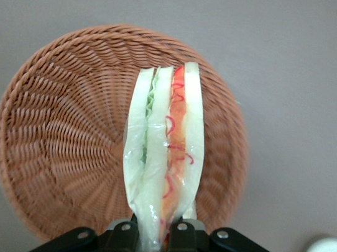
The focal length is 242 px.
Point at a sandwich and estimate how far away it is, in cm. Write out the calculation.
Position in the image: (164, 152)
Endpoints: (123, 169), (202, 169)
Apparent span = 202 - 123 = 79 px
Real span ≈ 4.6 cm
Distance = focal length * real span / apparent span = 242 * 4.6 / 79 = 14.1 cm
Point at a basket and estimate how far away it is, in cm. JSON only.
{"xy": [60, 147], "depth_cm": 31.7}
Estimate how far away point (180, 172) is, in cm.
13.6
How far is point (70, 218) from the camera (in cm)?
31.9
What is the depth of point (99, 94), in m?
0.305
